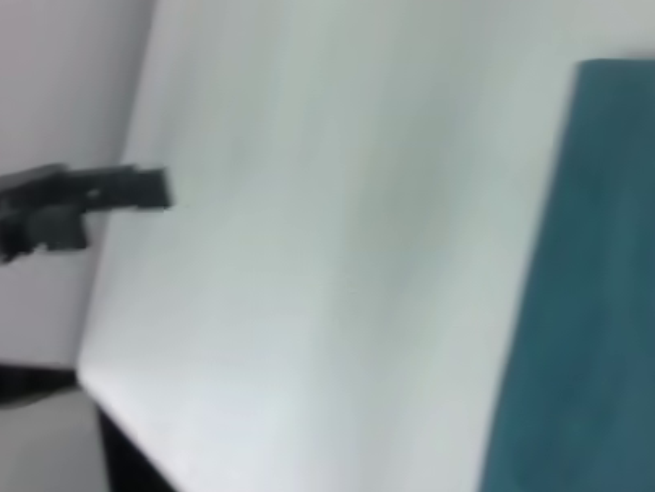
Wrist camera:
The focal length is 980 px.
**Find the real distance, not the image one, between the point at <149, 312> and the point at <506, 122>. In millimeters, please. Digits only.**
411

**The point at <149, 312> — depth? In millimeters, please. Digits only.**
779

**What's the distance to the point at <172, 34> from the camera position? In millimeters, please. Digits only.**
827

**Is the point at <33, 478> in front of the point at <506, 122>, as seen from the camera? (Y/N)**
N

